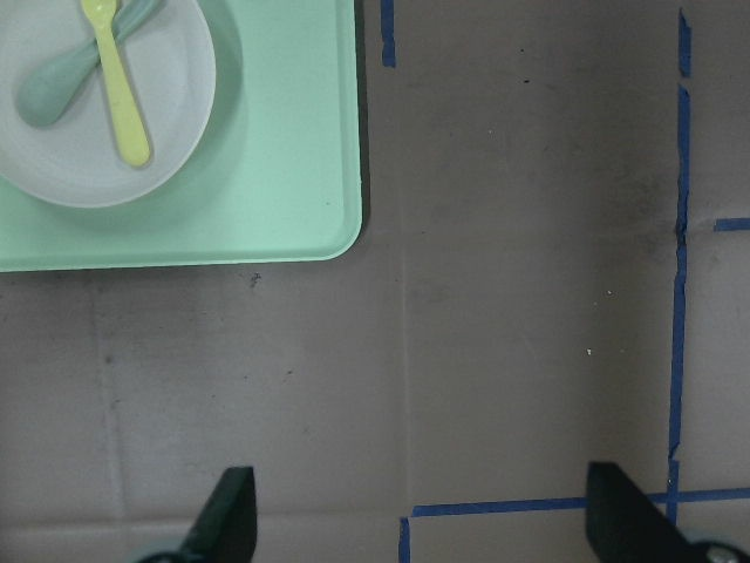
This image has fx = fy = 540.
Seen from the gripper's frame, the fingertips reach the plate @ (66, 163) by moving 25.8 cm to the left, 12.6 cm up and 27.9 cm forward.
